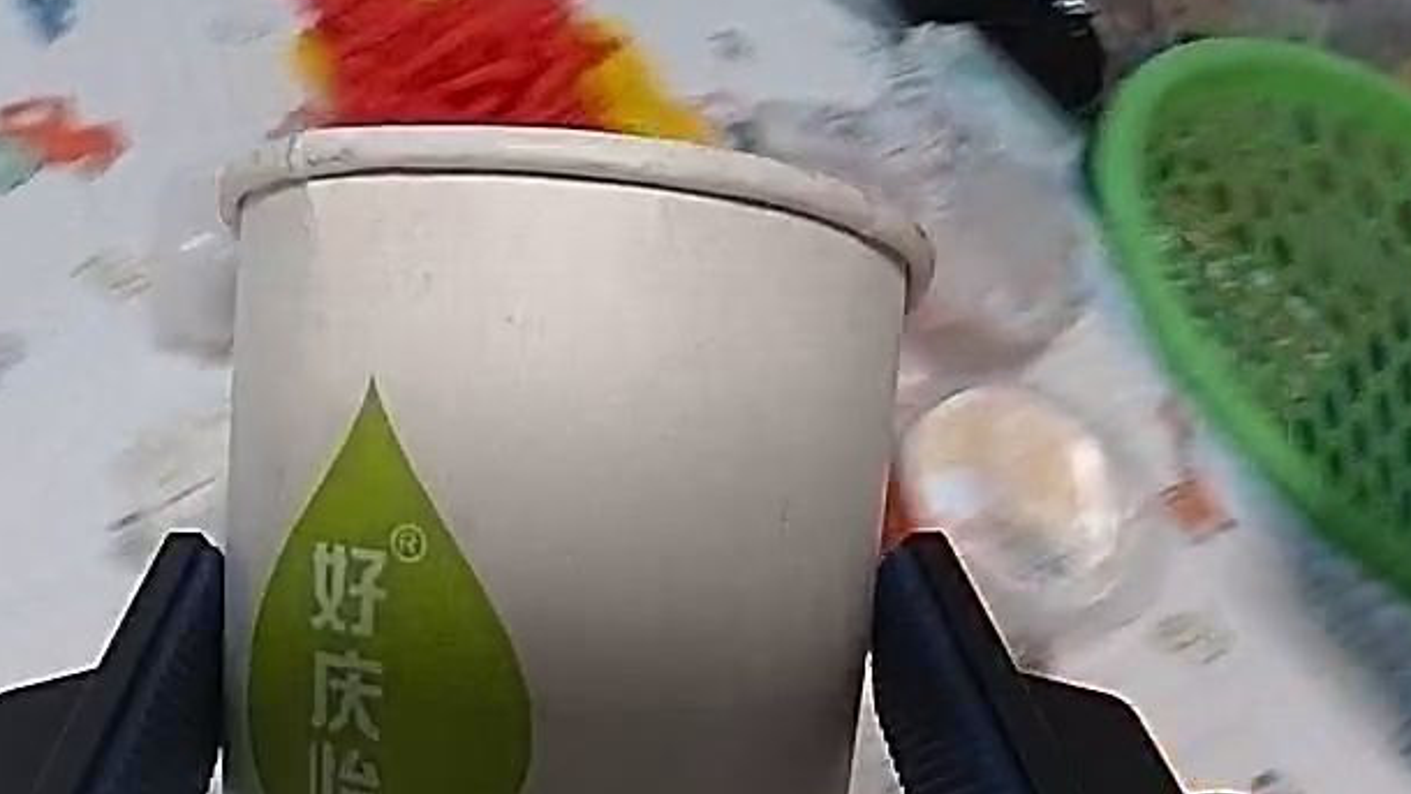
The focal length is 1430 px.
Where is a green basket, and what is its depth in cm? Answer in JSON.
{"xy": [1326, 244], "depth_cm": 54.5}
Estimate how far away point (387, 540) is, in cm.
9.6
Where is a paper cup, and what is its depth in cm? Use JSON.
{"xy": [553, 401], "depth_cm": 9.5}
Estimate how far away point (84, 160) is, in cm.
36.7
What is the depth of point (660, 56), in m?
0.45
